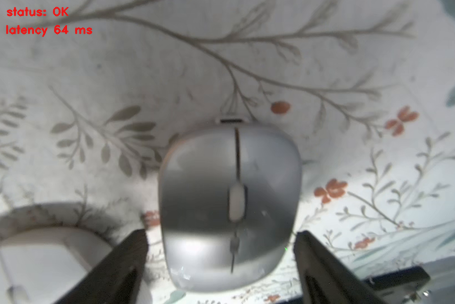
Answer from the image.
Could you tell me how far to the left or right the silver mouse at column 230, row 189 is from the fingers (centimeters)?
right by 0.2 centimetres

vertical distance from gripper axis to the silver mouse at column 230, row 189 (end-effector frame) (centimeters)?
up by 3.5 centimetres

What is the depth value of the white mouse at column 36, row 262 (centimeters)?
roughly 8.2 centimetres

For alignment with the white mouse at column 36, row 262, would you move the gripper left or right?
left

